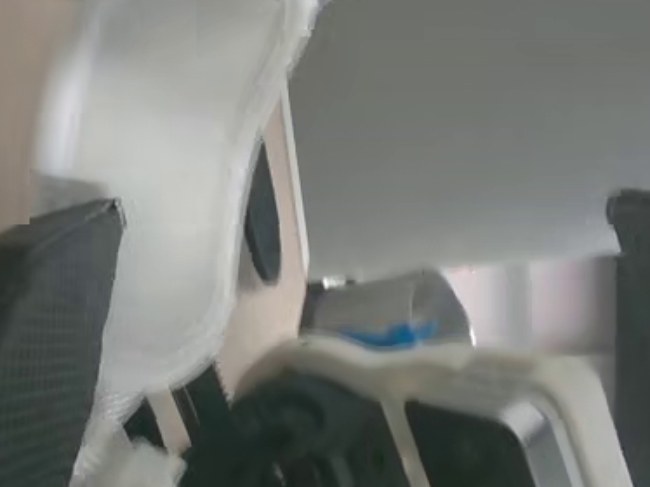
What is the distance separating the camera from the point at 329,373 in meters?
0.211

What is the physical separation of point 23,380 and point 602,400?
0.448ft

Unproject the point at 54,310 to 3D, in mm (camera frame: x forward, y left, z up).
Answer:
(75, 29, -7)

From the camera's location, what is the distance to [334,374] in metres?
0.210

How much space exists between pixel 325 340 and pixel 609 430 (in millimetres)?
91

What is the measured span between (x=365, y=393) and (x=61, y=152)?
0.120 meters

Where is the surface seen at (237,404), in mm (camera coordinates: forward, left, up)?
(212, 26, -48)

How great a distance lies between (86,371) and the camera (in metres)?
0.086

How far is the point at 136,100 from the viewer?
0.384ft

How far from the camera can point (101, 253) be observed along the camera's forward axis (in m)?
0.094

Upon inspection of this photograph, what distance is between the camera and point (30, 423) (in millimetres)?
69

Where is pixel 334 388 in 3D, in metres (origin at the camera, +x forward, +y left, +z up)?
(0.206, -0.003, -0.042)

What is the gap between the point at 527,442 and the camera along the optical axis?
0.154m

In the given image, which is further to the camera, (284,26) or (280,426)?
(280,426)

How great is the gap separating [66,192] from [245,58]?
45 millimetres

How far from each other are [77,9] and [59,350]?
0.185 ft

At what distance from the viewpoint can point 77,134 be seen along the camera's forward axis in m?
0.108

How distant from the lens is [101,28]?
106mm
